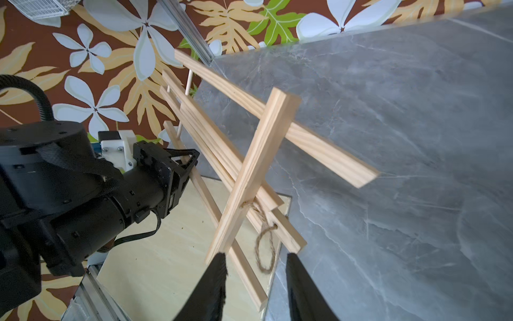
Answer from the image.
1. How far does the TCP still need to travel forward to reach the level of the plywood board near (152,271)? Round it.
19 centimetres
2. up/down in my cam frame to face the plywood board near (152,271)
down
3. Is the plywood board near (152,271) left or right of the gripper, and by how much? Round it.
left 23 centimetres
